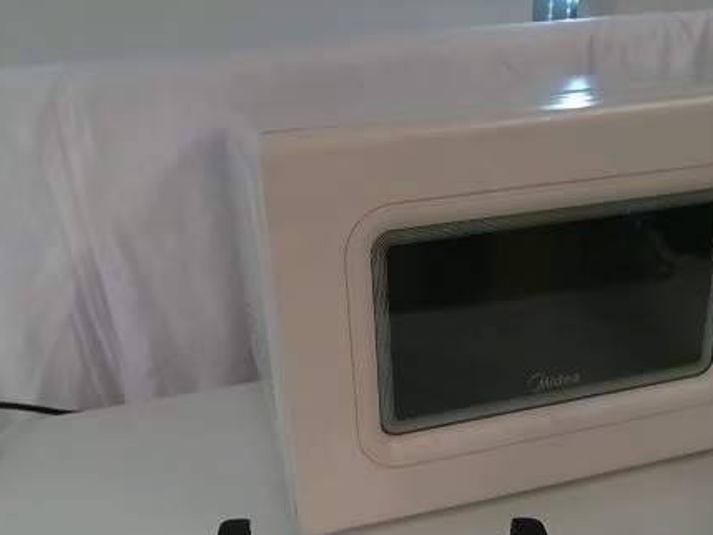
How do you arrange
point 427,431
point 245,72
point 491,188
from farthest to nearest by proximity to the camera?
1. point 245,72
2. point 427,431
3. point 491,188

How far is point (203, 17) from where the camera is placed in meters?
0.810

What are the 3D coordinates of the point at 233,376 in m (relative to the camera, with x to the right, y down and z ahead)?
(-0.128, 0.113, 0.678)

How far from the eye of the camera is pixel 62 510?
45.2 centimetres

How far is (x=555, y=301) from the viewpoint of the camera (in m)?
0.386

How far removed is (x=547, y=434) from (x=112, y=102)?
459mm

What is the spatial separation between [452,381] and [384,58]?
1.220 ft

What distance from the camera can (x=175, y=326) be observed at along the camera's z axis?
651 millimetres

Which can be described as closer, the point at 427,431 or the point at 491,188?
the point at 491,188

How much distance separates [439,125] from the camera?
0.332m

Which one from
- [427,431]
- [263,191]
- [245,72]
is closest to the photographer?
[263,191]

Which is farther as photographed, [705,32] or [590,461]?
[705,32]

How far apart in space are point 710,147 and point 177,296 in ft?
1.548

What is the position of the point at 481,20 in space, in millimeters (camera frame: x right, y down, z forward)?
(165, -327, 899)

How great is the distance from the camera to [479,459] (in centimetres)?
39.8

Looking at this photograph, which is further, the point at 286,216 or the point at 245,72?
the point at 245,72

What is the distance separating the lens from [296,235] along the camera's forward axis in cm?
32.5

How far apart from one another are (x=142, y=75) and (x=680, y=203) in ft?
1.491

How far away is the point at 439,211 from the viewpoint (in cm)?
34.2

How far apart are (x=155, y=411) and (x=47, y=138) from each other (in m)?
0.261

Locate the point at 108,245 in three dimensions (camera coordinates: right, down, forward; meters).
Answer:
(-0.233, -0.021, 0.618)

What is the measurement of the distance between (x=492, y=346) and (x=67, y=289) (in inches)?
16.71

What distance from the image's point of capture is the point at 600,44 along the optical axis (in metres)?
0.699
